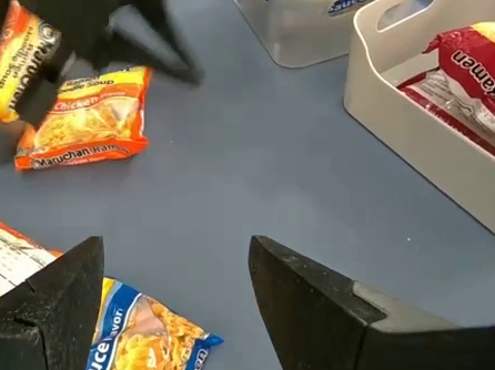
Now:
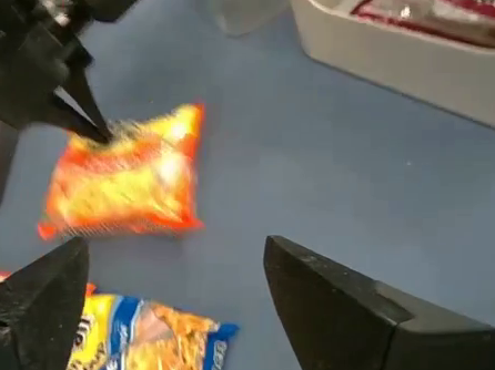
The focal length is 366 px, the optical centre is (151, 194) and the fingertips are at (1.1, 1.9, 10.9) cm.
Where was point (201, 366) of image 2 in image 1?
[184, 367]
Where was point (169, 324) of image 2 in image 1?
[163, 322]
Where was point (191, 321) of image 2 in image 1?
[184, 325]
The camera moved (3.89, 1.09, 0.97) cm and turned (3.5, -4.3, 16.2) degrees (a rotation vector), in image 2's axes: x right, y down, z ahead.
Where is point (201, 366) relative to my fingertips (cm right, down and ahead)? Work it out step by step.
In image 1: (184, 367)
Lens distortion: small
With the camera's turn undone = (184, 367) rotated by (-3.5, 4.3, -16.2) degrees = (266, 377)
Shift in x = 266 - 201 = 65 px
Pixels from centre = 266 - 151 = 115 px
Depth = (focal length * move right - pixels from centre * move ahead) / shift = (366 * 3.89 - 115 * 0.97) / 65 = (1423.74 - 111.55) / 65 = 1312.19 / 65 = 20.2 cm
Right of the camera = (x - centre x) * depth / focal length = (201 - 151) * 20.2 / 366 = 2.8 cm
Down from the camera = (y - centre y) * depth / focal length = (366 - 194) * 20.2 / 366 = 9.5 cm
From the fingertips = (right, down, depth) - fingertips = (2.8, 9.5, 20.2) - (1.1, 1.9, 10.9) = (1.7, 7.6, 9.3) cm
Between the fingers? no
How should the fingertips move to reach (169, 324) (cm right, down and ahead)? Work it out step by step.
In image 1: (163, 322)
Lens distortion: small
With the camera's turn undone = (163, 322) rotated by (-3.5, 4.3, -16.2) degrees = (231, 336)
Shift in x = 231 - 169 = 62 px
Pixels from centre = 231 - 151 = 80 px
Depth = (focal length * move right - pixels from centre * move ahead) / shift = (366 * 3.89 - 80 * 0.97) / 62 = (1423.74 - 77.6) / 62 = 1346.14 / 62 = 21.7 cm
Right of the camera = (x - centre x) * depth / focal length = (169 - 151) * 21.7 / 366 = 1.1 cm
Down from the camera = (y - centre y) * depth / focal length = (324 - 194) * 21.7 / 366 = 7.7 cm
From the fingertips = (right, down, depth) - fingertips = (1.1, 7.7, 21.7) - (1.1, 1.9, 10.9) = (0.0, 5.8, 10.8) cm
Between the fingers? no
